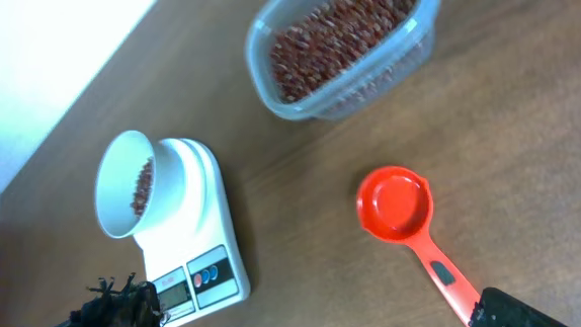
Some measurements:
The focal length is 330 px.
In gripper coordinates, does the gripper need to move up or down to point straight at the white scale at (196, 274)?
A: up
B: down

B: down

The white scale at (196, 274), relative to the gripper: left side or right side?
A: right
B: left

B: left

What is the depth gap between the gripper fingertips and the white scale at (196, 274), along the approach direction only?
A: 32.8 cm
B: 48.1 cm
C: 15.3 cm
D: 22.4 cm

D: 22.4 cm

